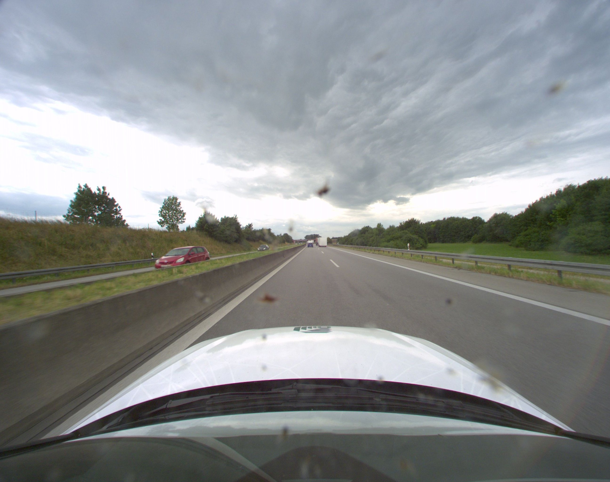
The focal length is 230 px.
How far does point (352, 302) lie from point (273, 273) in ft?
20.6

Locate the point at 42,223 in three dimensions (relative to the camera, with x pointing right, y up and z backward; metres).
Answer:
(-25.95, 1.58, -22.18)

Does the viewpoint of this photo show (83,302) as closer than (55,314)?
No

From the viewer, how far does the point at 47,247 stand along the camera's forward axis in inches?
726

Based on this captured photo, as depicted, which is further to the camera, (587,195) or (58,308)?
(587,195)

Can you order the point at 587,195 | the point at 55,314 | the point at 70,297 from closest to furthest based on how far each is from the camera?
the point at 55,314
the point at 70,297
the point at 587,195

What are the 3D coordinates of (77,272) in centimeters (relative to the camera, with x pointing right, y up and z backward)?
(-1878, -261, -1853)

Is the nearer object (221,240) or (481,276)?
(481,276)

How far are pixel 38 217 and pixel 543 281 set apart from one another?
122ft

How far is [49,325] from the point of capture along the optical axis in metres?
2.29

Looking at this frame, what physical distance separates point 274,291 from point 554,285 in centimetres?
878

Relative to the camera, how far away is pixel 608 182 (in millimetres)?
45213

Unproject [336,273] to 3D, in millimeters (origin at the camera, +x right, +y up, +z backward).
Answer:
(1313, -1598, -11042)

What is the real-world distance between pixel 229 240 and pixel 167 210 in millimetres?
17511

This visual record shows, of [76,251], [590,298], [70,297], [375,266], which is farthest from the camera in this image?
[76,251]

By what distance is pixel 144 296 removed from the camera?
362cm

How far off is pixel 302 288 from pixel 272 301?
1676 millimetres

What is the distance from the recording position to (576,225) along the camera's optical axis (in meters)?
41.1

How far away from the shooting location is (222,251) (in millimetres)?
20306

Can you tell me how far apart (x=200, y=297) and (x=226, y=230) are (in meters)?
58.8

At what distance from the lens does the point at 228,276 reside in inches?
277

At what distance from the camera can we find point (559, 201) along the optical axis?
52142 millimetres

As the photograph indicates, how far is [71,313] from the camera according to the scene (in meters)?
2.52
